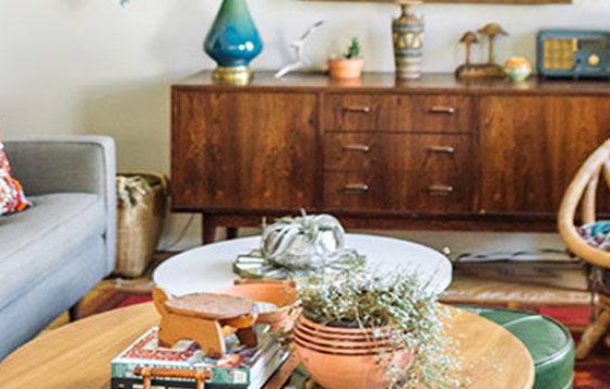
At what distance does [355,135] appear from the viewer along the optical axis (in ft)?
15.0

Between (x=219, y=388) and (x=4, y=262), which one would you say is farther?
(x=4, y=262)

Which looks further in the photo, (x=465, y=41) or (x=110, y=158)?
(x=465, y=41)

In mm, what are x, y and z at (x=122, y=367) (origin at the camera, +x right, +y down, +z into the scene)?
(-309, 294, 2238)

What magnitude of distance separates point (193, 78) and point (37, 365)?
2.43 meters

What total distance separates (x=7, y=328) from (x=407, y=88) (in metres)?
1.83

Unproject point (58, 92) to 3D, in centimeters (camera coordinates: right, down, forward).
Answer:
(-97, -40, 518)

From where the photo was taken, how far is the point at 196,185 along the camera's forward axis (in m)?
4.63

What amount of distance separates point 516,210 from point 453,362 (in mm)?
2225

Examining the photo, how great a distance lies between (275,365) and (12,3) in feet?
10.2

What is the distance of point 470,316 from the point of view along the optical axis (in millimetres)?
2849

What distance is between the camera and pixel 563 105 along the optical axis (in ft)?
14.7

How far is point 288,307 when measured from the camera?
2462mm

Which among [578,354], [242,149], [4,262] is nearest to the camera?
[4,262]

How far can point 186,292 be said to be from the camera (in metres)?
3.05

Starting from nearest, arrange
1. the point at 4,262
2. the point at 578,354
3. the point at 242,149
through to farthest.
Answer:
the point at 4,262 → the point at 578,354 → the point at 242,149

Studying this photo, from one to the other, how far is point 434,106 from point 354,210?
17.9 inches

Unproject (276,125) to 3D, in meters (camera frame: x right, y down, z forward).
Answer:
(-0.10, -0.24, 4.59)

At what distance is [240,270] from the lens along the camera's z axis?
3.22m

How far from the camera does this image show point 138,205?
4.72 metres

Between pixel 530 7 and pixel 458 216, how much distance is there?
888 millimetres

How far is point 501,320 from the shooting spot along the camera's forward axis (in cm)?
303
